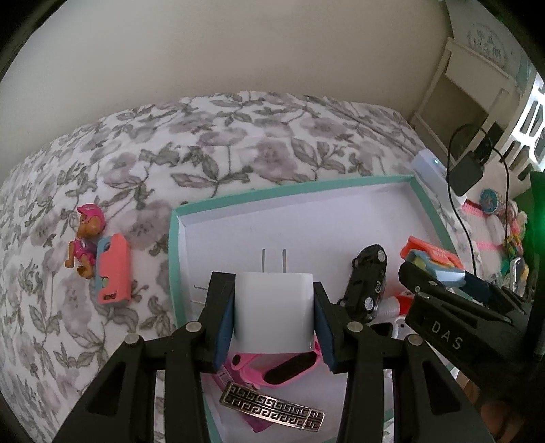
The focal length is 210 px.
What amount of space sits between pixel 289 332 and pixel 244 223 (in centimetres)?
12.5

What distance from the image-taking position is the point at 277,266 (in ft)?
0.61

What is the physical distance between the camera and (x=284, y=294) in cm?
10.2

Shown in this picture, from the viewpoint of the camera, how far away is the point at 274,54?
299 mm

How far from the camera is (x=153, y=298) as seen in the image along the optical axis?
0.534ft

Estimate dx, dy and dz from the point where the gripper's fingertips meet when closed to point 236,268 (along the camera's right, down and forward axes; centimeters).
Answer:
(-3.1, -0.5, 5.1)

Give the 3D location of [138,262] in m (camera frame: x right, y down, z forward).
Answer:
(-0.131, 0.028, 0.176)

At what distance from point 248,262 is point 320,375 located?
0.12m

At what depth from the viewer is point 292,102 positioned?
32.6cm

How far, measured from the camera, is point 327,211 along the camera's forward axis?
0.708ft

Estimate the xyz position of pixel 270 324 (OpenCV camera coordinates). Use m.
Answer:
(-0.001, 0.045, 0.097)

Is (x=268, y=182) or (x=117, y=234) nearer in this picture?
(x=117, y=234)

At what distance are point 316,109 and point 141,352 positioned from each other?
1.299 ft

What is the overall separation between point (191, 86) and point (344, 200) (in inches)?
14.87

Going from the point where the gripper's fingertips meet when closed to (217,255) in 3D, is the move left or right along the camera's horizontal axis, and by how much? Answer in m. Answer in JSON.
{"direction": "left", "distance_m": 0.049}

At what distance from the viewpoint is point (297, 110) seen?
311 mm

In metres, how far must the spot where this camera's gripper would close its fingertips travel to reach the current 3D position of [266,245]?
0.07

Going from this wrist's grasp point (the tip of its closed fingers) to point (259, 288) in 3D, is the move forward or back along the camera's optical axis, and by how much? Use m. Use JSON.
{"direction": "back", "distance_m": 0.029}

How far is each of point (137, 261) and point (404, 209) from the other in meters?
0.31

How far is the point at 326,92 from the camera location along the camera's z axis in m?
0.38

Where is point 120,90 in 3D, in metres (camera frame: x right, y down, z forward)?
(-0.328, -0.311, 0.282)

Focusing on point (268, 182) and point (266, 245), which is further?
point (268, 182)

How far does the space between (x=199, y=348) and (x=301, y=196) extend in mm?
174

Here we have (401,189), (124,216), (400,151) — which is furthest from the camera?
(400,151)

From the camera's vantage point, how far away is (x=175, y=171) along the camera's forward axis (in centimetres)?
22.7

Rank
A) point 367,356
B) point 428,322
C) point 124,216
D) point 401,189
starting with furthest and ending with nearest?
point 401,189 > point 124,216 > point 428,322 > point 367,356
